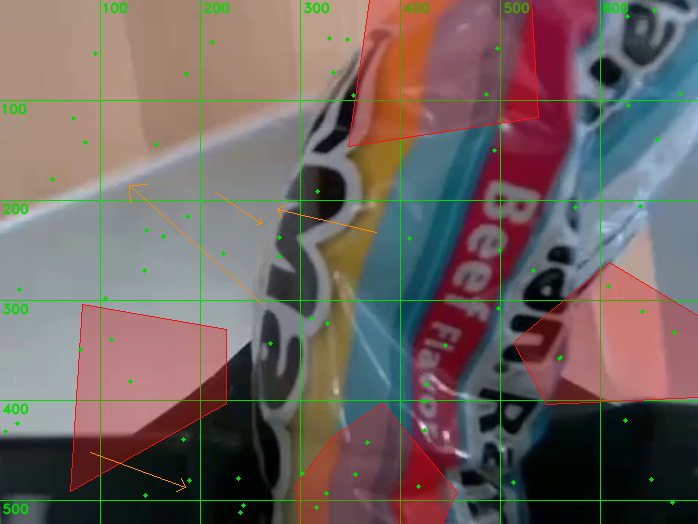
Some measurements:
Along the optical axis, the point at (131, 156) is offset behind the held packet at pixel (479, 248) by 71 millimetres.
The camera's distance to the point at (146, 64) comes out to 121 millimetres.
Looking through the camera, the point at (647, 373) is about 192 millimetres away.
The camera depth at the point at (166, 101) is 125 millimetres.
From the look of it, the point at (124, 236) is 132 millimetres from the camera.
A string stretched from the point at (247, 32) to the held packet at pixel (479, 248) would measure 100 millimetres.
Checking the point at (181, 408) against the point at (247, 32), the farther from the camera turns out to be the point at (247, 32).
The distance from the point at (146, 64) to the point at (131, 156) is 25 millimetres.
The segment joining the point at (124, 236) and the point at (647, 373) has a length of 196 millimetres.
